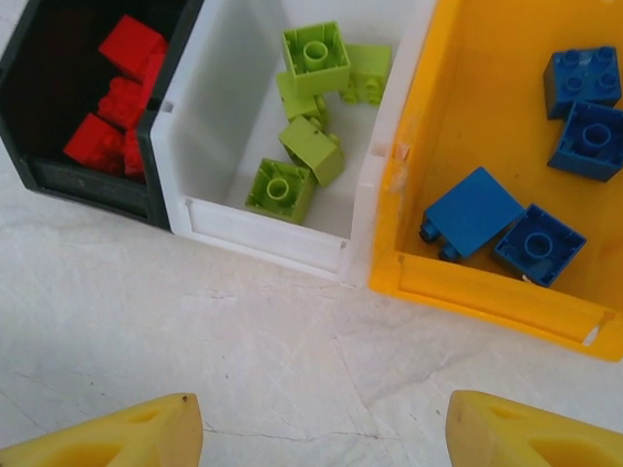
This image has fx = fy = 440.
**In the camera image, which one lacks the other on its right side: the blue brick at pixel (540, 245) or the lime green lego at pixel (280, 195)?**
the blue brick

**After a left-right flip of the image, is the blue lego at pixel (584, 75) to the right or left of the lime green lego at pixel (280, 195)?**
left

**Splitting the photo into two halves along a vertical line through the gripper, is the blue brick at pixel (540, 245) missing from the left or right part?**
left

